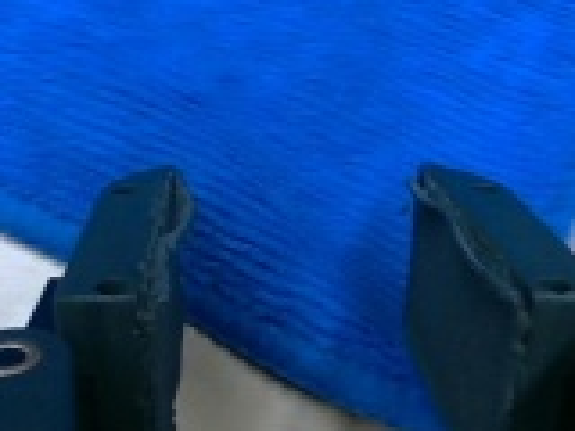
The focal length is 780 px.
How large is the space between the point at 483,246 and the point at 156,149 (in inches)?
2.24

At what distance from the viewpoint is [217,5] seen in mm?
131

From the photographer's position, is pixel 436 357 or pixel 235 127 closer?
pixel 436 357

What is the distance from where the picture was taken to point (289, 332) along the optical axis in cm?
10.9

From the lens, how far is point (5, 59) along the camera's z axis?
0.411ft

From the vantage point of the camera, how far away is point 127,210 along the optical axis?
89 millimetres

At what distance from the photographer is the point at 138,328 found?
0.073m

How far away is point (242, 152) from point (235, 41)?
2.0 cm

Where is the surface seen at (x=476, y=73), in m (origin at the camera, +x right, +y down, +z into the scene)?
(0.030, -0.023, 0.128)

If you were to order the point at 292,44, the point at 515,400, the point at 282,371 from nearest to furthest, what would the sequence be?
the point at 515,400 → the point at 282,371 → the point at 292,44

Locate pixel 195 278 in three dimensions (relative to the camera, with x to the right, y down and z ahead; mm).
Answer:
(-13, 9, 111)

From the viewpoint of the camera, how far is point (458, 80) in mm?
127

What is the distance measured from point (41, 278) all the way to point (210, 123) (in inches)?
1.38

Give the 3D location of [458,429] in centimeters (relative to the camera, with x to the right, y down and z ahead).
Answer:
(1.9, 2.4, 8.6)

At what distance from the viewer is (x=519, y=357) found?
7.4cm

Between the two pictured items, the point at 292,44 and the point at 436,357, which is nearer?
the point at 436,357

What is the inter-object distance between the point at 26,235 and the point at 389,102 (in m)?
0.059

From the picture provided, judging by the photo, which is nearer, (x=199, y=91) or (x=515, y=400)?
(x=515, y=400)

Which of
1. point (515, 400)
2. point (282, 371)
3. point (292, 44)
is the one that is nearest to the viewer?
point (515, 400)

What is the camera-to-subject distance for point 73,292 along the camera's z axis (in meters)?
0.073

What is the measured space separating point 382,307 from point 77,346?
5.1cm

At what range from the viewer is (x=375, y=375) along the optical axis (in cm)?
10.7

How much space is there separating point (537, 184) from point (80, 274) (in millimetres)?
74
